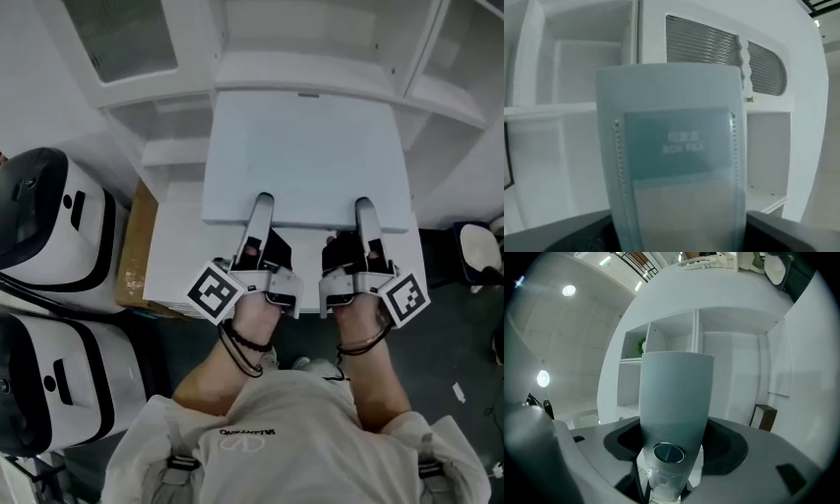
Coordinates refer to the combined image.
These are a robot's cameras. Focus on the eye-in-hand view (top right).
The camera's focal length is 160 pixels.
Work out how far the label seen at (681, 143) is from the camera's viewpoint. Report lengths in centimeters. Roughly 7.8 cm.
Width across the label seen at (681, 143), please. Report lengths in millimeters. Roughly 33 mm.
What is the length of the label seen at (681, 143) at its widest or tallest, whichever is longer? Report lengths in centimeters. 5.2 cm, roughly.
